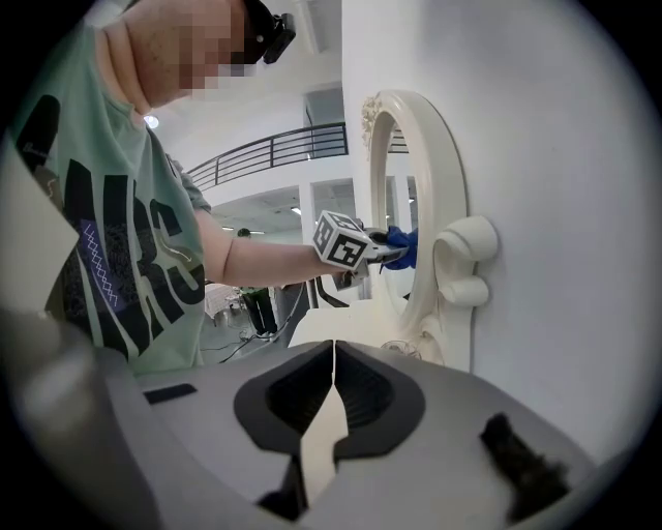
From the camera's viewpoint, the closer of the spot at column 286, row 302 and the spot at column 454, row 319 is the spot at column 454, row 319.
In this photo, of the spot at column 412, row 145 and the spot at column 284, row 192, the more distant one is the spot at column 284, row 192.
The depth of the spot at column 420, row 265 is 193 mm.
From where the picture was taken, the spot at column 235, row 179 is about 2594 mm away.
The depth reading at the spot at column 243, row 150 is 2537 mm.
